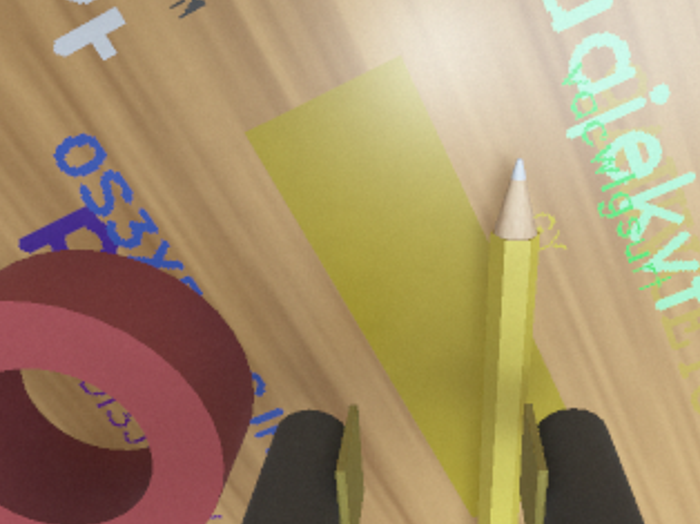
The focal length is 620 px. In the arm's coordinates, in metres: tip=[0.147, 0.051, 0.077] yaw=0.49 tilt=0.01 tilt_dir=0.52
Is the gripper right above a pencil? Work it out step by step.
Pencil: pixel (504, 400)
Where the gripper would land: (439, 380)
Error right in the image ≈ 0.011 m
Error up in the image ≈ 0.001 m
Image right, in the arm's axes = (cos(yaw), sin(yaw)) = (cos(0.49), sin(0.49)) = (0.882, 0.471)
Image up, in the arm's axes = (-sin(yaw), cos(yaw)) = (-0.471, 0.882)
Move = error right * image right + error up * image up = 0.011 * (0.882, 0.471) + 0.001 * (-0.471, 0.882) = (0.009, 0.006) m
Goal = tip + move = (0.147, 0.051) + (0.009, 0.006) = (0.156, 0.057) m
Length of the move = sqrt(0.009^2 + 0.006^2) = 0.011 m
Lined up (within 0.02 m)? 0.011 < 0.02, so yes
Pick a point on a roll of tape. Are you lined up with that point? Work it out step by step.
Roll of tape: pixel (39, 467)
Where the gripper would land: (439, 380)
Error right in the image ≈ -0.074 m
Error up in the image ≈ -0.011 m
Image right, in the arm's axes = (cos(yaw), sin(yaw)) = (cos(0.49), sin(0.49)) = (0.882, 0.471)
Image up, in the arm's axes = (-sin(yaw), cos(yaw)) = (-0.471, 0.882)
Move = error right * image right + error up * image up = -0.074 * (0.882, 0.471) + (-0.011) * (-0.471, 0.882) = (-0.060, -0.045) m
Goal = tip + move = (0.147, 0.051) + (-0.060, -0.045) = (0.087, 0.006) m
Length of the move = sqrt((-0.060)^2 + (-0.045)^2) = 0.075 m
Lined up (within 0.02 m)? 0.075 >= 0.02, so no
